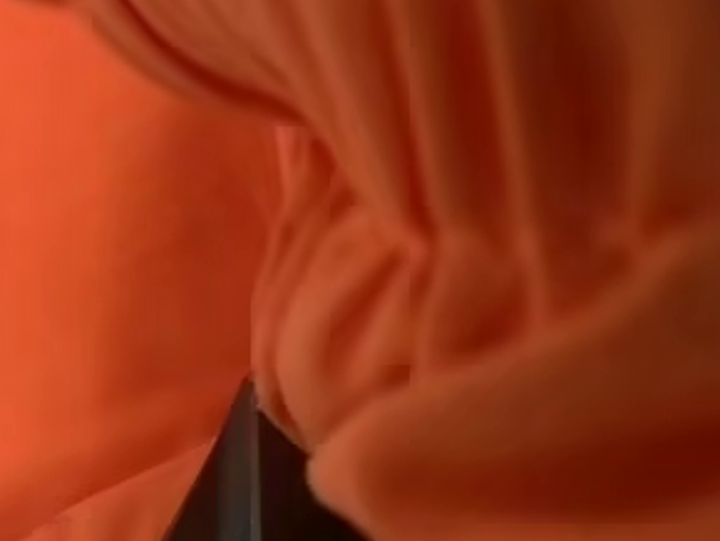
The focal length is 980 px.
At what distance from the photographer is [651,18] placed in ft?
0.253

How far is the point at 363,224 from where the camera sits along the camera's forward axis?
0.071m

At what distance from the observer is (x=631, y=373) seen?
0.244 ft

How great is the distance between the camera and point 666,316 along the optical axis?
75 mm

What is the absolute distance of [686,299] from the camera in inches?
2.98

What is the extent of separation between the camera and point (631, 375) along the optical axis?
0.244 feet

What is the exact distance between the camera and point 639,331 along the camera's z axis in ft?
0.245

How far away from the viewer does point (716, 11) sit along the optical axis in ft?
0.254

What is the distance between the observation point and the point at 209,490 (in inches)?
2.83
